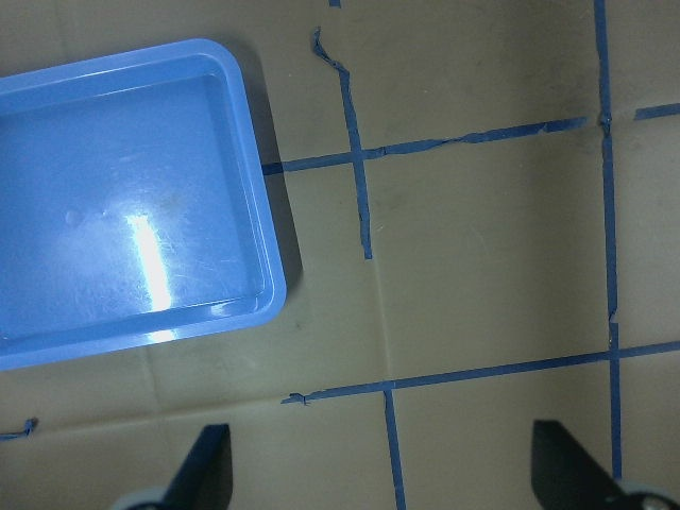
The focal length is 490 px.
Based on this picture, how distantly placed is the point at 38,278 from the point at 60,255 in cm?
3.5

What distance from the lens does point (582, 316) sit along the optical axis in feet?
1.655

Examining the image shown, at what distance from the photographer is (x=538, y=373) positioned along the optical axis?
0.517 m

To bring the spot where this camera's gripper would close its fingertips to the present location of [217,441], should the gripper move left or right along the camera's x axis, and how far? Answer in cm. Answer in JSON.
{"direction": "left", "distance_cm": 4.5}

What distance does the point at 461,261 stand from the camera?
49.4 cm

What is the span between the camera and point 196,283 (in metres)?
0.501

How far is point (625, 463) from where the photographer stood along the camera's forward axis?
0.538 metres

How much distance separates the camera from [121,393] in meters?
0.527

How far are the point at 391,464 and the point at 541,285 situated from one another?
25.1 centimetres

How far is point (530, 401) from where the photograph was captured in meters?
0.523

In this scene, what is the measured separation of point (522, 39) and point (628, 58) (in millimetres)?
101

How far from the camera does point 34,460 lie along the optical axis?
21.38 inches

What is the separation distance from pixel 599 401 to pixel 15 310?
619mm

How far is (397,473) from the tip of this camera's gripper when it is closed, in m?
0.426

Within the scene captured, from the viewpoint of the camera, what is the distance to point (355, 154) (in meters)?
0.475

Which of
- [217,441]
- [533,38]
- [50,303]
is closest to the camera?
[217,441]

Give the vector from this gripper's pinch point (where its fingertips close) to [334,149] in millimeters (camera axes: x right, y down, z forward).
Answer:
(-20, -159, 314)

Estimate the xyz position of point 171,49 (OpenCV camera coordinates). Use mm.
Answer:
(-148, -179, 429)

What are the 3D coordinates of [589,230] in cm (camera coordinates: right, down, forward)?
(24.3, -2.5, 48.7)

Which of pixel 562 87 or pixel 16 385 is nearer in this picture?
pixel 562 87

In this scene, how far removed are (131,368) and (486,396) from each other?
376mm

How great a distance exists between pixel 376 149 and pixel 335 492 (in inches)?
14.72

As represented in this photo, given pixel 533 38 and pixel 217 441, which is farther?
pixel 533 38

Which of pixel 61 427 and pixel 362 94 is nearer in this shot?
pixel 362 94

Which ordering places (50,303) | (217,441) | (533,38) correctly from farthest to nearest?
(50,303) > (533,38) > (217,441)

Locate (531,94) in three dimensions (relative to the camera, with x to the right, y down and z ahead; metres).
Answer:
(0.177, -0.151, 0.462)

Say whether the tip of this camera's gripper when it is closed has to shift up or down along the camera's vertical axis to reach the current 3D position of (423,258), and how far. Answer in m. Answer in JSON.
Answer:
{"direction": "up", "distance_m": 0.054}
